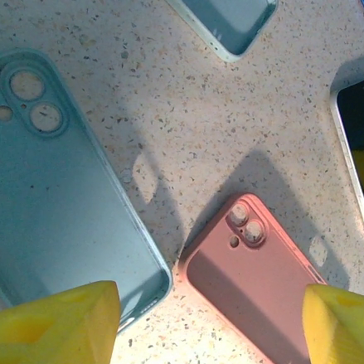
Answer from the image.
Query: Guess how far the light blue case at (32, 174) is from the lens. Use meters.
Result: 0.159 meters.
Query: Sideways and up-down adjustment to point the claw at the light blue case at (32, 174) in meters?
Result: Roughly 0.088 meters to the left and 0.004 meters up.
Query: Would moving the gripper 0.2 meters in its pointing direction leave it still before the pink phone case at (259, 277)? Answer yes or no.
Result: No
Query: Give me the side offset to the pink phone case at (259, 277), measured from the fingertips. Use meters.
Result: Roughly 0.035 meters to the right for the pink phone case at (259, 277).
